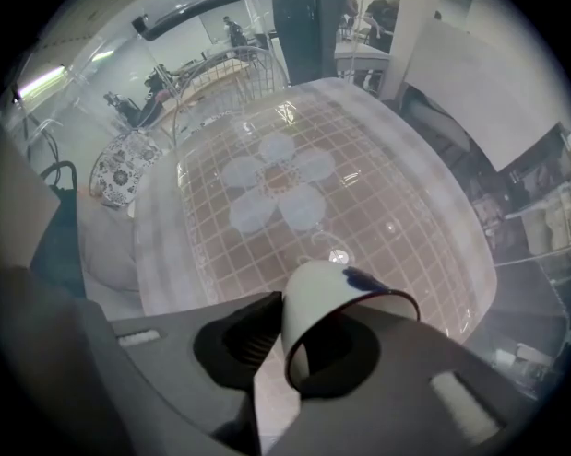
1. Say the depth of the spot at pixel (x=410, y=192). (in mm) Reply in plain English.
The spot at pixel (x=410, y=192) lies at roughly 166 mm from the camera.
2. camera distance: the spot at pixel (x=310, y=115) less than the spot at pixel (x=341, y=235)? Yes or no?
no
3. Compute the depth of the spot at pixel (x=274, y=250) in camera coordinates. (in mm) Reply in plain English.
The range from the camera to the spot at pixel (x=274, y=250) is 177 mm.
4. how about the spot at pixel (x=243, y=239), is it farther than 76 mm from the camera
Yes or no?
yes
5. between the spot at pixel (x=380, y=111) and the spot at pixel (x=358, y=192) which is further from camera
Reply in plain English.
Given the spot at pixel (x=380, y=111) and the spot at pixel (x=358, y=192), the farther one from the lens is the spot at pixel (x=380, y=111).
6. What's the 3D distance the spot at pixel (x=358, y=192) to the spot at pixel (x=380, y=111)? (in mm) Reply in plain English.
distance from the spot at pixel (x=358, y=192) to the spot at pixel (x=380, y=111) is roughly 228 mm
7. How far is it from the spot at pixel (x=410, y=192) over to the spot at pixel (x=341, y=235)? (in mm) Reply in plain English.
The segment joining the spot at pixel (x=410, y=192) and the spot at pixel (x=341, y=235) has a length of 136 mm.
